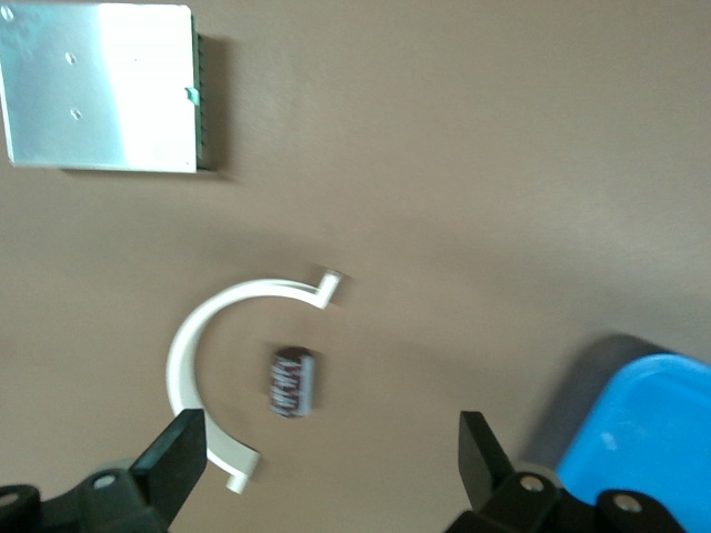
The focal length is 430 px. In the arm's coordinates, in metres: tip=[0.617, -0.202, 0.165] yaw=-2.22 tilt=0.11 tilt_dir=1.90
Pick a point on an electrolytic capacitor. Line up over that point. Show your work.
Electrolytic capacitor: at (292, 381)
Spot straight below the gripper: (359, 312)
Gap right in the picture ~ -0.048 m
Gap up in the picture ~ -0.045 m
Picture right, in the arm's axes = (cos(yaw), sin(yaw)) = (cos(-2.22), sin(-2.22)) = (-0.605, -0.797)
Picture up, in the arm's axes = (-sin(yaw), cos(yaw)) = (0.797, -0.605)
Move = gap right * picture right + gap up * picture up = -0.048 * (-0.605, -0.797) + (-0.045) * (0.797, -0.605) = (-0.007, 0.065) m
Goal = tip + move = (0.617, -0.202) + (-0.007, 0.065) = (0.610, -0.137) m
Length of the move = sqrt((-0.007)**2 + 0.065**2) = 0.065 m
Already lined up (within 0.02 m)? 0.065 >= 0.02, so no
